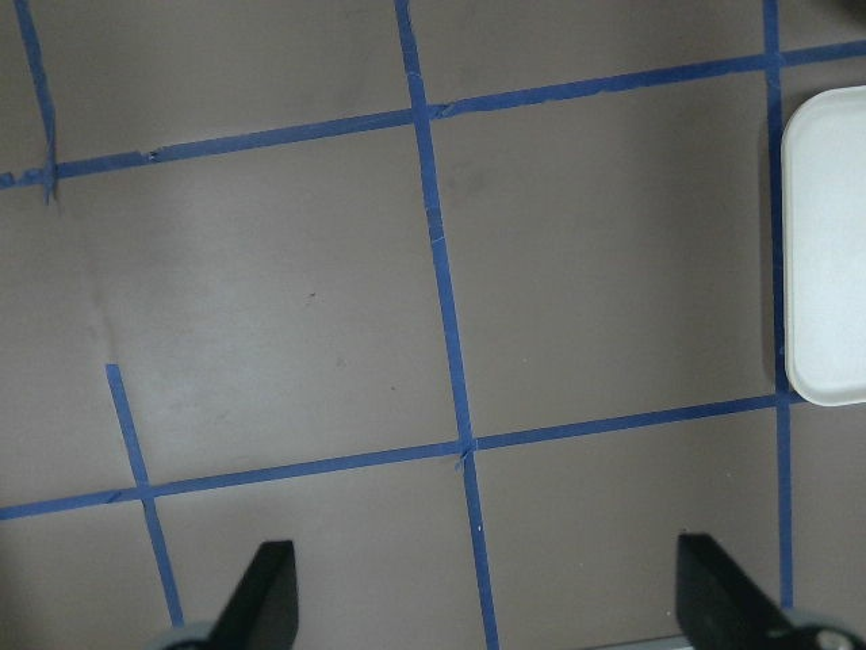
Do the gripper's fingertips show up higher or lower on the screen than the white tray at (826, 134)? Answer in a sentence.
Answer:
In the picture, the gripper's fingertips appear lower than the white tray at (826, 134).
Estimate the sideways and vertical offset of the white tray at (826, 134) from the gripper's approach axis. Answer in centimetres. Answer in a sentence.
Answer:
The gripper should go 25.5 cm to the right and 15.7 cm up.
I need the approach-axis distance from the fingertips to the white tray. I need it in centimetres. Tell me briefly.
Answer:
29.0 cm forward.
